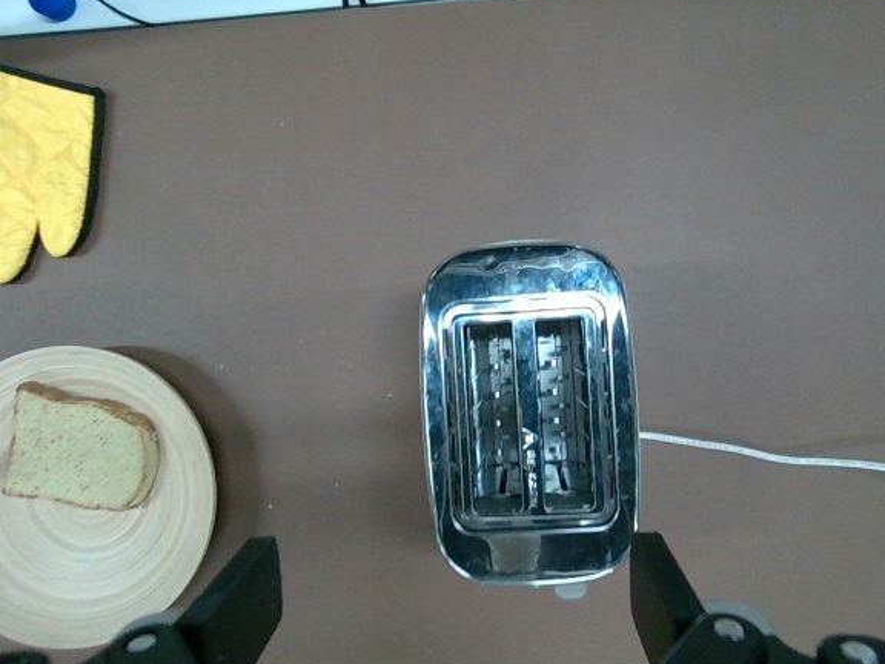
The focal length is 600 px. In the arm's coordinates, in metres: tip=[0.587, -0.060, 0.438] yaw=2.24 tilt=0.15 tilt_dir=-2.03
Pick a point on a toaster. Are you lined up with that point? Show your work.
Toaster: pixel (530, 409)
Going straight down, the gripper lands at: (503, 416)
Gap right in the picture ≈ 0.021 m
Gap up in the picture ≈ 0.007 m
Picture right, in the arm's axes = (cos(yaw), sin(yaw)) = (cos(2.24), sin(2.24)) = (-0.620, 0.784)
Picture up, in the arm's axes = (-sin(yaw), cos(yaw)) = (-0.784, -0.620)
Move = gap right × picture right + gap up × picture up = 0.021 × (-0.620, 0.784) + 0.007 × (-0.784, -0.620) = (-0.019, 0.012) m
New position = tip + move = (0.587, -0.060) + (-0.019, 0.012) = (0.568, -0.048) m
Distance to move = √((-0.019)² + 0.012²) = 0.022 m
Lined up (within 0.02 m)? 0.022 ≥ 0.02, so no
